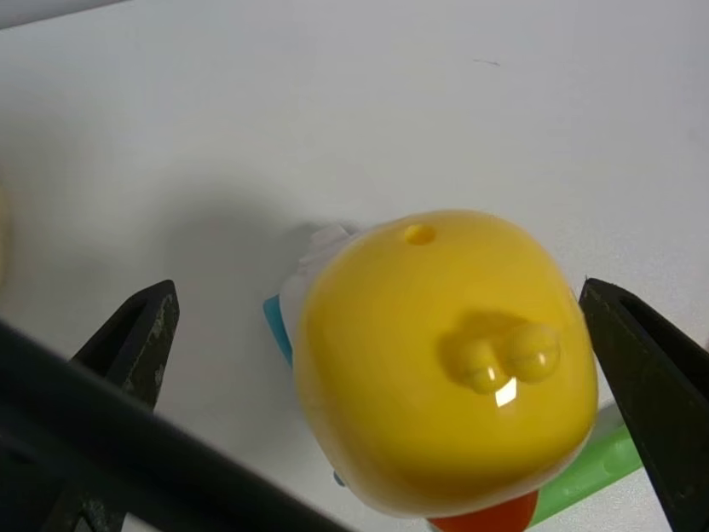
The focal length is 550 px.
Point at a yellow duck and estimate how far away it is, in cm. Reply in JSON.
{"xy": [448, 384], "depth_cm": 7.2}
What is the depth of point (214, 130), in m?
0.199
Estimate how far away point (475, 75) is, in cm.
20.4
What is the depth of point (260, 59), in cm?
20.1
